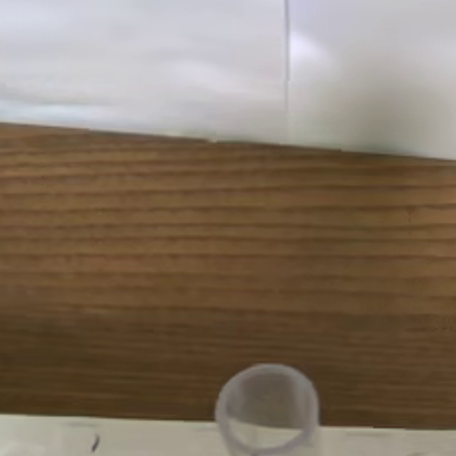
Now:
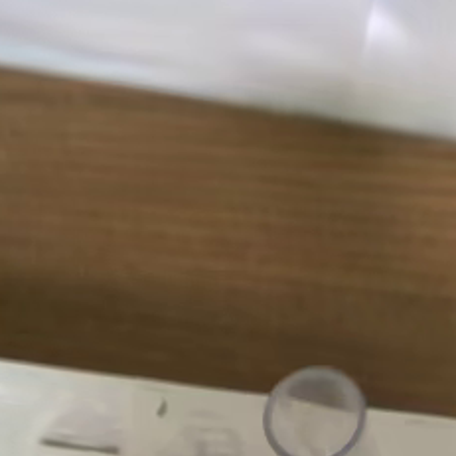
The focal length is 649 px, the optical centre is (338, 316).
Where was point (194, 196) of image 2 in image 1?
[134, 232]
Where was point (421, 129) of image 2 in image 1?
[360, 147]
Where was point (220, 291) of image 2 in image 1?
[162, 326]
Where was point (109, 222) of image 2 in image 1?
[49, 265]
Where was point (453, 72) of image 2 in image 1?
[380, 88]
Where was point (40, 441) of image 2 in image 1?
out of view
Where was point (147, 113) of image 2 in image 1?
[84, 153]
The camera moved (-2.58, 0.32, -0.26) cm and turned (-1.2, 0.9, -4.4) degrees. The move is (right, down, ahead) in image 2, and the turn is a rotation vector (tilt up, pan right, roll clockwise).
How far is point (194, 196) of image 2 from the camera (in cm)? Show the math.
Match in image 1: (134, 232)
Lens distortion: small
Without the rotation = (134, 232) rotated by (1.2, -0.9, 4.4) degrees = (130, 202)
Parallax in x = 130 - 194 = -64 px
Pixels from centre = 130 - 338 = -208 px
Depth = (focal length * move right - pixels from centre * move ahead) / parallax = (649 * (-2.58) - (-208) * (-0.26)) / (-64) = (-1674.42 - 54.08) / (-64) = -1728.5 / (-64) = 27.0 cm
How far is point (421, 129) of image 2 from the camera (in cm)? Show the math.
Match in image 1: (360, 147)
Lens distortion: small
Without the rotation = (360, 147) rotated by (1.2, -0.9, 4.4) degrees = (363, 134)
Parallax in x = 363 - 421 = -58 px
Pixels from centre = 363 - 338 = 25 px
Depth = (focal length * move right - pixels from centre * move ahead) / parallax = (649 * (-2.58) - 25 * (-0.26)) / (-58) = (-1674.42 - (-6.5)) / (-58) = -1667.92 / (-58) = 28.8 cm
